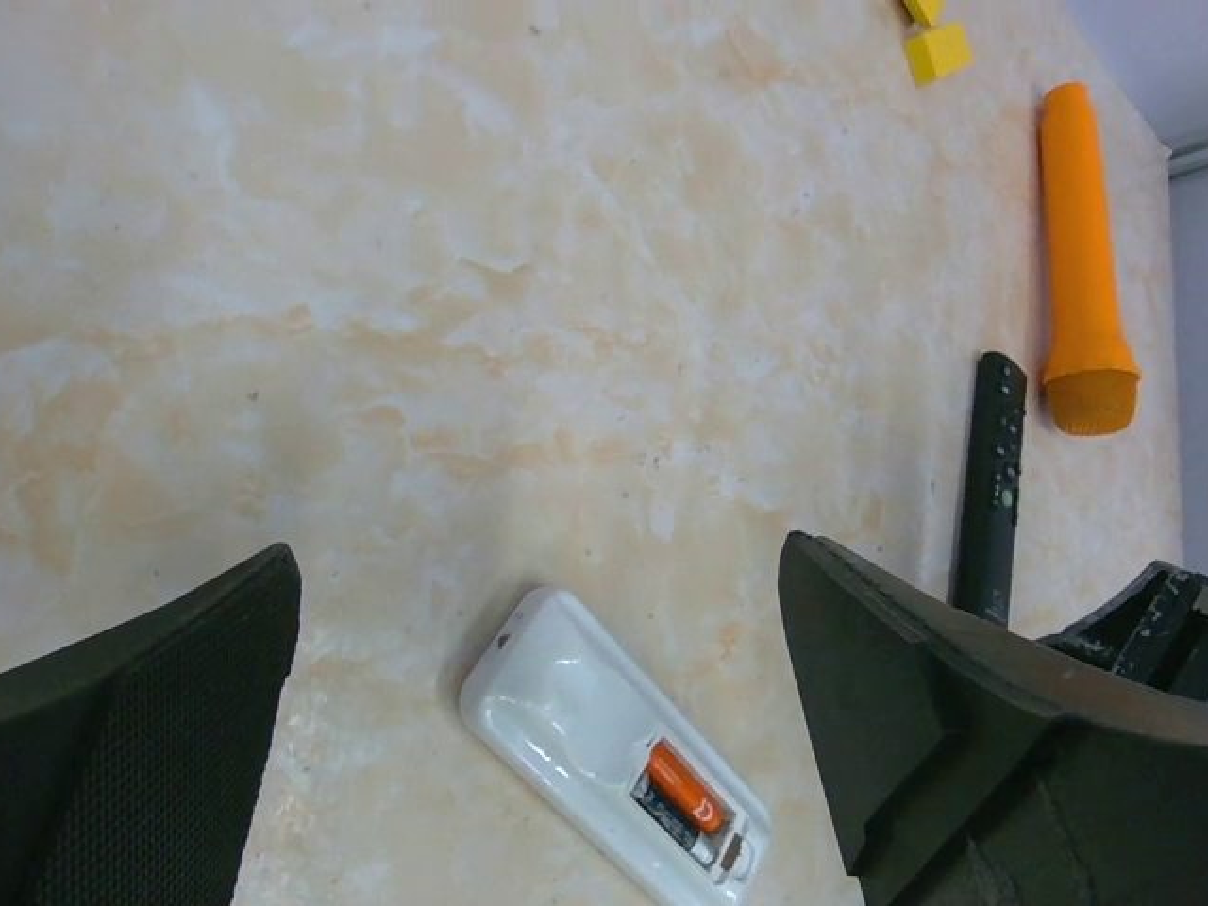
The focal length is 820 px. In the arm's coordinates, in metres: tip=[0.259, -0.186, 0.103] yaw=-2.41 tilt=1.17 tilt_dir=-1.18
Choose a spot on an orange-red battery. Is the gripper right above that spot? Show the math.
Orange-red battery: pixel (674, 778)
Spot straight below the gripper: (345, 570)
Offset right in the image ≈ 0.106 m
Offset up in the image ≈ -0.063 m
Image right, in the arm's axes = (cos(yaw), sin(yaw)) = (cos(-2.41), sin(-2.41)) = (-0.744, -0.668)
Image up, in the arm's axes = (-sin(yaw), cos(yaw)) = (0.668, -0.744)
Move = offset right · image right + offset up · image up = 0.106 · (-0.744, -0.668) + (-0.063) · (0.668, -0.744) = (-0.121, -0.024) m
Target = tip + move = (0.259, -0.186) + (-0.121, -0.024) = (0.138, -0.210) m
Distance to move = √((-0.121)² + (-0.024)²) = 0.123 m
Lined up (within 0.02 m)? 0.123 ≥ 0.02, so no
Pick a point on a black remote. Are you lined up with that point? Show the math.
Black remote: pixel (989, 499)
Spot straight below the gripper: (345, 570)
Offset right in the image ≈ 0.342 m
Offset up in the image ≈ 0.044 m
Image right, in the arm's axes = (cos(yaw), sin(yaw)) = (cos(-2.41), sin(-2.41)) = (-0.744, -0.668)
Image up, in the arm's axes = (-sin(yaw), cos(yaw)) = (0.668, -0.744)
Move = offset right · image right + offset up · image up = 0.342 · (-0.744, -0.668) + 0.044 · (0.668, -0.744) = (-0.225, -0.261) m
Target = tip + move = (0.259, -0.186) + (-0.225, -0.261) = (0.034, -0.447) m
Distance to move = √((-0.225)² + (-0.261)²) = 0.345 m
Lined up (within 0.02 m)? 0.345 ≥ 0.02, so no
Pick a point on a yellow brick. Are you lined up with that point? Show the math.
Yellow brick: pixel (940, 48)
Spot straight below the gripper: (345, 570)
Offset right in the image ≈ 0.317 m
Offset up in the image ≈ 0.288 m
Image right, in the arm's axes = (cos(yaw), sin(yaw)) = (cos(-2.41), sin(-2.41)) = (-0.744, -0.668)
Image up, in the arm's axes = (-sin(yaw), cos(yaw)) = (0.668, -0.744)
Move = offset right · image right + offset up · image up = 0.317 · (-0.744, -0.668) + 0.288 · (0.668, -0.744) = (-0.043, -0.426) m
Target = tip + move = (0.259, -0.186) + (-0.043, -0.426) = (0.216, -0.612) m
Distance to move = √((-0.043)² + (-0.426)²) = 0.428 m
Lined up (within 0.02 m)? 0.428 ≥ 0.02, so no
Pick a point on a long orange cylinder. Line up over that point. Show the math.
Long orange cylinder: pixel (1090, 369)
Spot straight below the gripper: (345, 570)
Offset right in the image ≈ 0.430 m
Offset up in the image ≈ 0.124 m
Image right, in the arm's axes = (cos(yaw), sin(yaw)) = (cos(-2.41), sin(-2.41)) = (-0.744, -0.668)
Image up, in the arm's axes = (-sin(yaw), cos(yaw)) = (0.668, -0.744)
Move = offset right · image right + offset up · image up = 0.430 · (-0.744, -0.668) + 0.124 · (0.668, -0.744) = (-0.237, -0.379) m
Target = tip + move = (0.259, -0.186) + (-0.237, -0.379) = (0.022, -0.565) m
Distance to move = √((-0.237)² + (-0.379)²) = 0.447 m
Lined up to begin with (within 0.02 m)? 0.447 ≥ 0.02, so no
